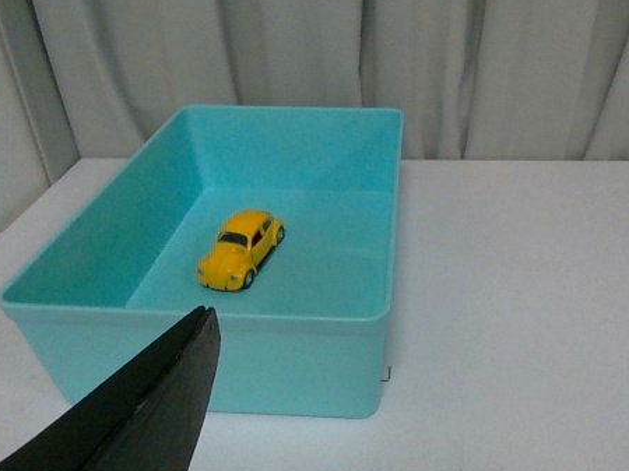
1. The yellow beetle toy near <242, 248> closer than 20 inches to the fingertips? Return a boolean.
true
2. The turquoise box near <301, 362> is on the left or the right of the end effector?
From what I can see, left.
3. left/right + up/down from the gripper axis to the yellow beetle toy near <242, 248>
It's 12.9 centimeters left and 20.9 centimeters down.
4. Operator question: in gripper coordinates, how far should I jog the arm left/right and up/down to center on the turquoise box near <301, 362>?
Move the gripper 5.9 centimeters left and 18.9 centimeters down.
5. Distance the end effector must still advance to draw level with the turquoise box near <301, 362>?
Close to 16.5 centimeters.
